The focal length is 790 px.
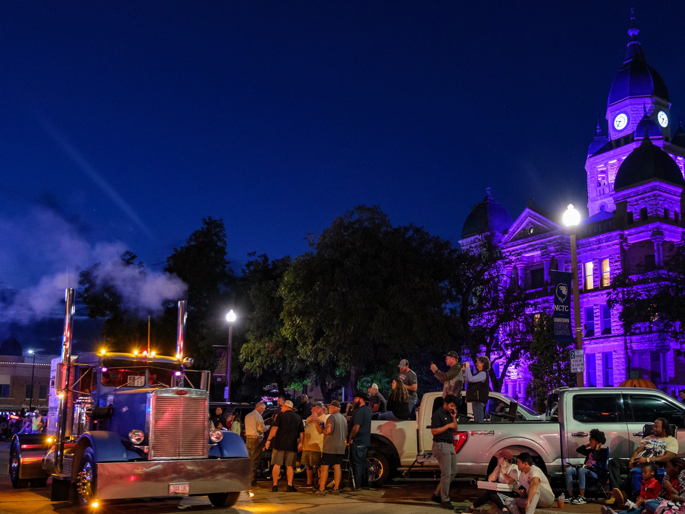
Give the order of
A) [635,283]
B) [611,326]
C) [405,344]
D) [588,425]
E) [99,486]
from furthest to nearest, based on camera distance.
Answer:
[611,326] > [635,283] > [405,344] > [588,425] > [99,486]

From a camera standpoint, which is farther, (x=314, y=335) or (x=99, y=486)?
(x=314, y=335)

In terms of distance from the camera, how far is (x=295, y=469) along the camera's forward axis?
1756cm

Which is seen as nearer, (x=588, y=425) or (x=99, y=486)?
(x=99, y=486)

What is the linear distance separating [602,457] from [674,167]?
2367 inches

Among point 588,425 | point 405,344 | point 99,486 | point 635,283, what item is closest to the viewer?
point 99,486

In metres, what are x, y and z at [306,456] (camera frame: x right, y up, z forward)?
(-0.69, -3.88, 15.50)

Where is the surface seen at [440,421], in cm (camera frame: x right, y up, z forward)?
(161, -270, 1297)

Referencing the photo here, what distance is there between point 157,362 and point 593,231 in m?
57.8

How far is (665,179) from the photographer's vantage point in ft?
214

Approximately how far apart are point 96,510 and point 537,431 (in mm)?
7556

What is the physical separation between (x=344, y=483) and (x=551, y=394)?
4.62 meters

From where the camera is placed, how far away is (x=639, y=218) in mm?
64249

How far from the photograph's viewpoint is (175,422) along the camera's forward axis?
12.3 m

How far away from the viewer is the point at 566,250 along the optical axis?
66.5 meters

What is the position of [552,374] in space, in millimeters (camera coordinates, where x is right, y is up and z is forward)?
(8333, -4685, 31173)

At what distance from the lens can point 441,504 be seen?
1314 cm

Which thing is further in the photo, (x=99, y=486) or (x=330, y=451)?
(x=330, y=451)

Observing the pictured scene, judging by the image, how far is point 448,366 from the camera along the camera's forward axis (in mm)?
16144

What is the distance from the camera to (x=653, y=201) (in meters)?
65.2

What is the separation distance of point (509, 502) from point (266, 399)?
26.7 metres

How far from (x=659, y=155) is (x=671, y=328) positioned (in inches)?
816

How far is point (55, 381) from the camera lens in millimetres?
15193
